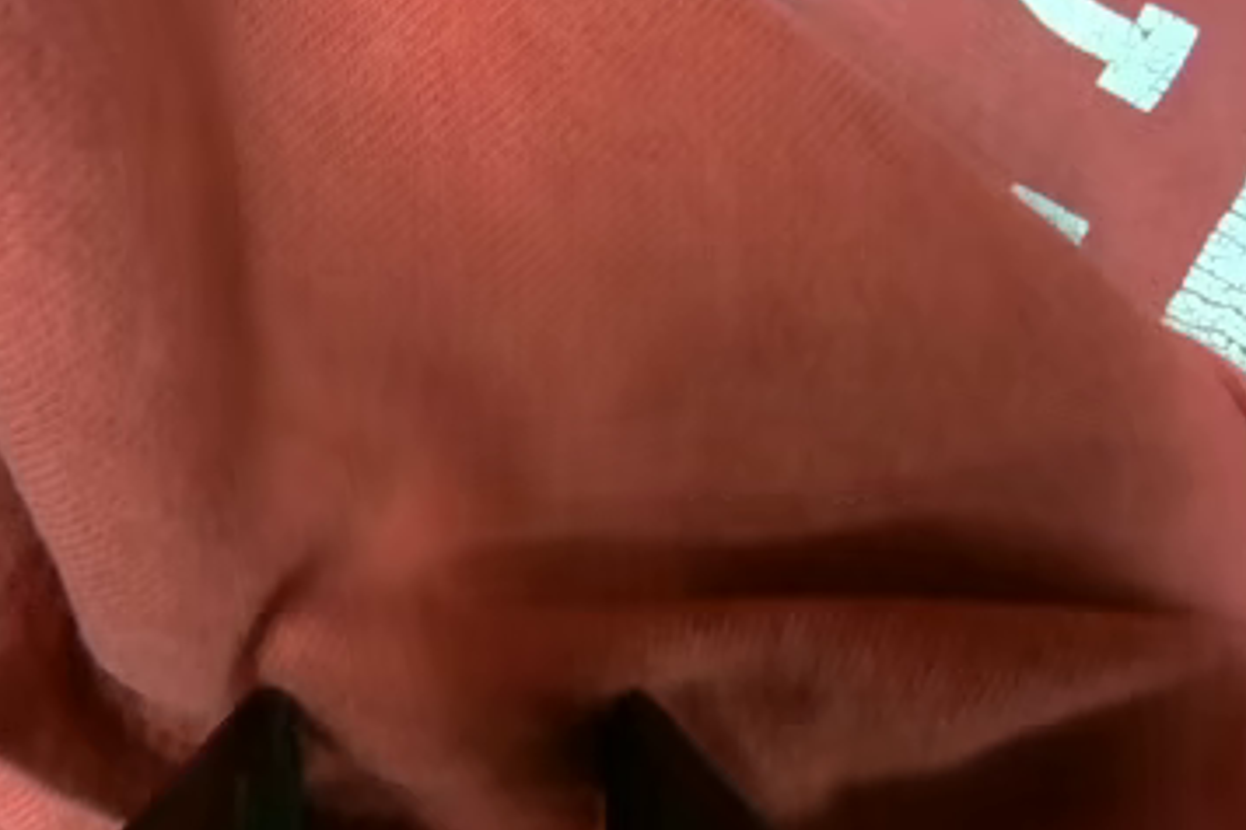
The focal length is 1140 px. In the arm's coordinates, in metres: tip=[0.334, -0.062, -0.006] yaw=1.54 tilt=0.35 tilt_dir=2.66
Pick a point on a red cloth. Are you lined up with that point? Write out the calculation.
Red cloth: pixel (152, 253)
Where the gripper would land: (446, 742)
Offset right in the image: about -0.023 m
Offset up in the image: about 0.041 m
Image right, in the arm's axes = (cos(yaw), sin(yaw)) = (cos(1.54), sin(1.54)) = (0.031, 1.000)
Image up, in the arm's axes = (-sin(yaw), cos(yaw)) = (-1.000, 0.031)
Move = offset right * image right + offset up * image up = -0.023 * (0.031, 1.000) + 0.041 * (-1.000, 0.031) = (-0.042, -0.022) m
Target = tip + move = (0.334, -0.062) + (-0.042, -0.022) = (0.292, -0.084) m
Distance to move = sqrt((-0.042)^2 + (-0.022)^2) = 0.047 m
Lined up (within 0.02 m)? 0.047 >= 0.02, so no
